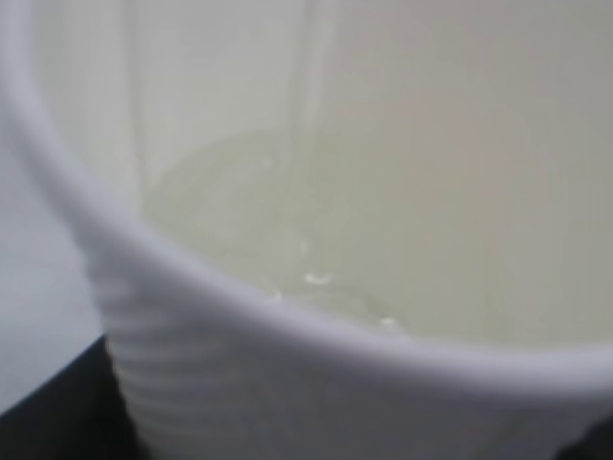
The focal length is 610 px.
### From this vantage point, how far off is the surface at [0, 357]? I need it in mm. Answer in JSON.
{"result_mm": 239}

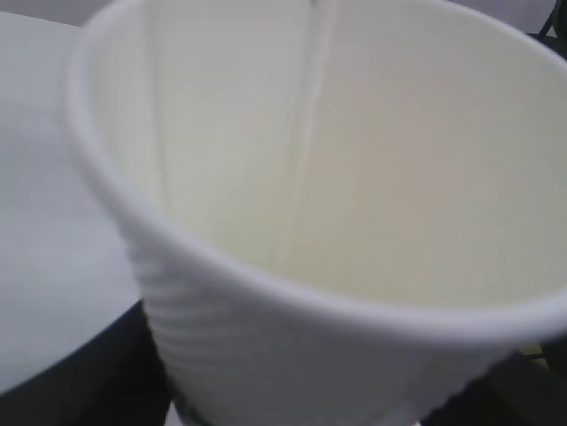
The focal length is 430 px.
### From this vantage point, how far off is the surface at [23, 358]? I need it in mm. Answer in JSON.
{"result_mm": 215}

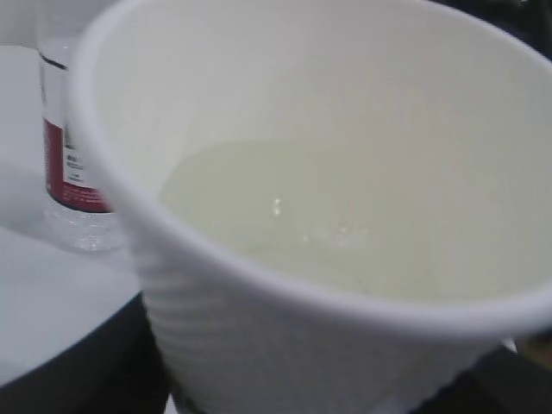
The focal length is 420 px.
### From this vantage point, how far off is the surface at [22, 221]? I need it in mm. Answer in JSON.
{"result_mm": 276}

